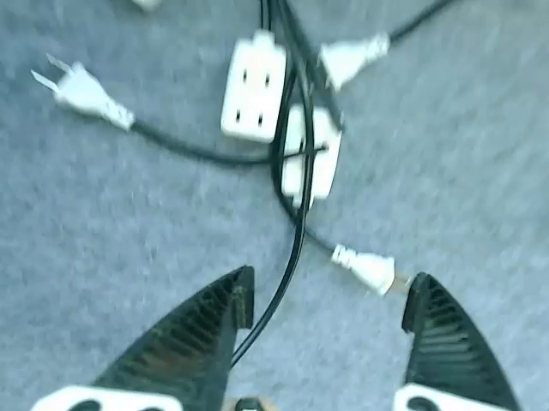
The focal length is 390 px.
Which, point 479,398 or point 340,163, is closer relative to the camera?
point 479,398

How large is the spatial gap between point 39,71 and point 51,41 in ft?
0.060

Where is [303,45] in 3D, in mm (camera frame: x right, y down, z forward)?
(12, -88, 214)

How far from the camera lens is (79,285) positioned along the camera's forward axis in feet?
0.824

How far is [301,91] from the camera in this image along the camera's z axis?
0.702 ft

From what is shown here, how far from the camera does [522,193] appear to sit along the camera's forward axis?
24.7cm

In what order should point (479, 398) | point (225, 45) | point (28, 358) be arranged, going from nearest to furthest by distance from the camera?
point (479, 398)
point (225, 45)
point (28, 358)

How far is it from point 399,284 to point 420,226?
0.040 metres

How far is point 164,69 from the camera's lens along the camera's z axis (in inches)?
8.75

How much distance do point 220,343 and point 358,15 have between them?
0.651ft

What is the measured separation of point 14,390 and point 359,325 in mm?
245

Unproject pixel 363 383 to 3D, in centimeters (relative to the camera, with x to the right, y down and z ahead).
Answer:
(5.8, 12.7, 27.6)

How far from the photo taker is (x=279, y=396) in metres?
0.274

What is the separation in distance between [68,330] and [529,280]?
0.310 m

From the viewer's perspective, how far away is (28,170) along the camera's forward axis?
0.232m

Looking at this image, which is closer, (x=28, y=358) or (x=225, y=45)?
(x=225, y=45)

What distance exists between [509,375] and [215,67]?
28.8 centimetres

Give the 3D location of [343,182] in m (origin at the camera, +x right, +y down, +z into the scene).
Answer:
(0.038, -0.014, 0.242)

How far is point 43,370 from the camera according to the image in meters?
0.265

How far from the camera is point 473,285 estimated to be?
26.0 centimetres

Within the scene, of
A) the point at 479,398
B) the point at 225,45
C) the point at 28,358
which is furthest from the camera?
the point at 28,358

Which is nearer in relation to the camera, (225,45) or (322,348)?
(225,45)

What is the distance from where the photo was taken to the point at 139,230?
0.244 m
